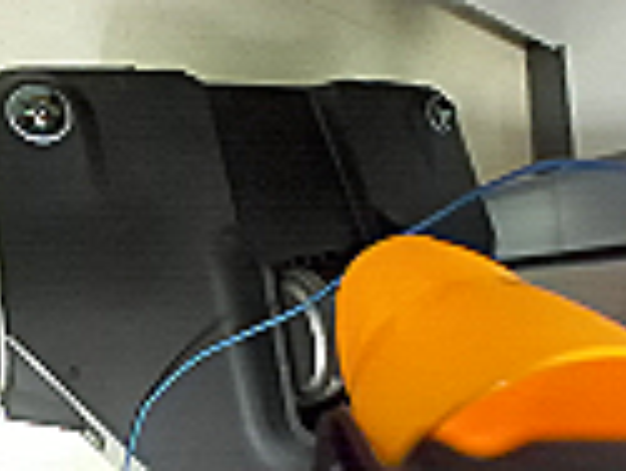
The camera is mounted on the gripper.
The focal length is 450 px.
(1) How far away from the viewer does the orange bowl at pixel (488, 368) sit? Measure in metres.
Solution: 0.111 m
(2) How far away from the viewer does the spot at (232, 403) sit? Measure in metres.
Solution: 0.411 m
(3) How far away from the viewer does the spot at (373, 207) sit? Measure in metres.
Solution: 0.586 m
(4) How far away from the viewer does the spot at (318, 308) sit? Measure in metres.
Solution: 0.391 m
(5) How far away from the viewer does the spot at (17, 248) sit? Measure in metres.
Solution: 0.366 m
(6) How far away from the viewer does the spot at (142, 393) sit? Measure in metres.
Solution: 0.382 m
